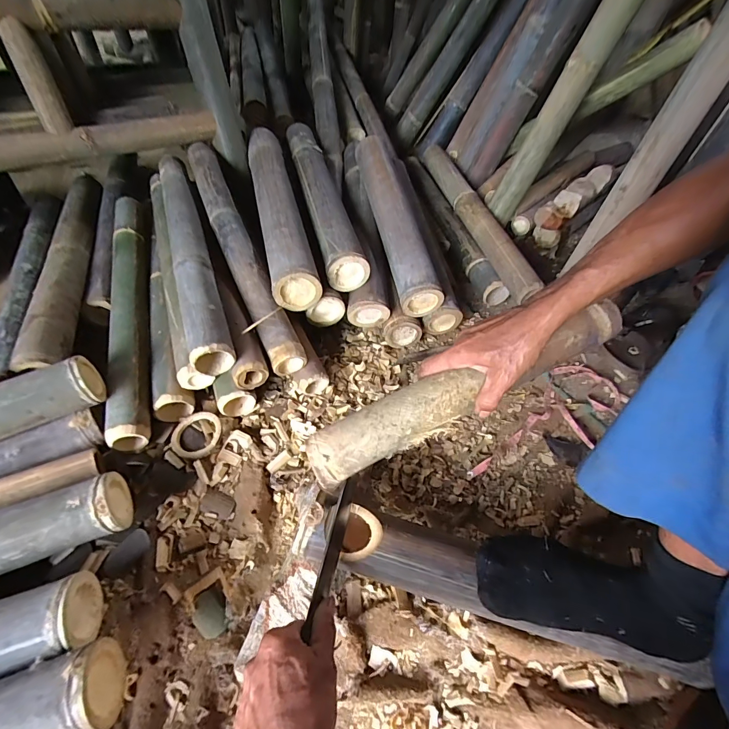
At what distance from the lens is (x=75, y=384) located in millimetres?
519

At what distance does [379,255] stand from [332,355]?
0.744 ft

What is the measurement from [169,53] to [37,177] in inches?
20.02

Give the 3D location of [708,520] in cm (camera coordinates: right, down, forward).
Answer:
(26.5, 12.0, 28.3)

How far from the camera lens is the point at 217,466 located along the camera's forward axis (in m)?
0.579

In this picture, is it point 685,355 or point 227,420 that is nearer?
point 685,355

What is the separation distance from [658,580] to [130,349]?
0.764 meters

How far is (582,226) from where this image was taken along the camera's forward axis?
1001 mm

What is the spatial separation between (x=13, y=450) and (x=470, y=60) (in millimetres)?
1553

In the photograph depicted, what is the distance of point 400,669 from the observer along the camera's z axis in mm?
448

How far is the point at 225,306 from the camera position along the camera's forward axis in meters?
0.634

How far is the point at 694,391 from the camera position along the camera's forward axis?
244 millimetres

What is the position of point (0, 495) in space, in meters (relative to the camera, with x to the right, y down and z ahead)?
(-0.468, 0.168, 0.473)

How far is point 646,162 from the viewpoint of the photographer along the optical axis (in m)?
0.705

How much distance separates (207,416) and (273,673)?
39.3cm

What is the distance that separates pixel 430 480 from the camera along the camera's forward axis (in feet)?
1.950

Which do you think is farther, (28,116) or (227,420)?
(28,116)

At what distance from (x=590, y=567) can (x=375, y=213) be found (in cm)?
70.7

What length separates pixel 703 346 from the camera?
22.9 centimetres

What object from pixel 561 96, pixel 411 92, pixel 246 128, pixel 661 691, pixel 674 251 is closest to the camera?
pixel 674 251

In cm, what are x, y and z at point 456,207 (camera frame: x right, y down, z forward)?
(23.9, -41.0, 96.0)

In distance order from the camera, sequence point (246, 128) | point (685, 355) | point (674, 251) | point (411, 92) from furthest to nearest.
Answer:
point (411, 92) > point (246, 128) > point (674, 251) > point (685, 355)

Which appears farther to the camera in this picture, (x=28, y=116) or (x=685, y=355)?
(x=28, y=116)
